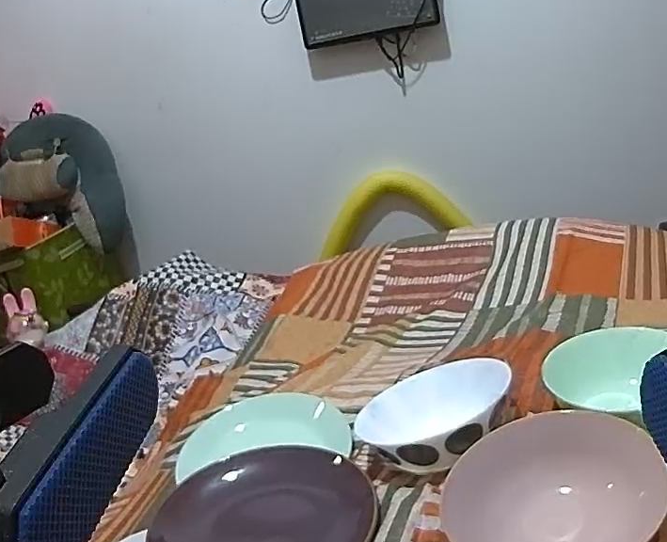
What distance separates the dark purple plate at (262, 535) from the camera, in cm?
43.4 cm
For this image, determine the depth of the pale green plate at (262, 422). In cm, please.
61.4 cm
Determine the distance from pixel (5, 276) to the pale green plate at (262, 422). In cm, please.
132.8 cm
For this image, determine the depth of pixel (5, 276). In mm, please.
1566 mm
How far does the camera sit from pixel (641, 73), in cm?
144.6 cm
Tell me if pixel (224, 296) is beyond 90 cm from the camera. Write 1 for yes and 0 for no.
1
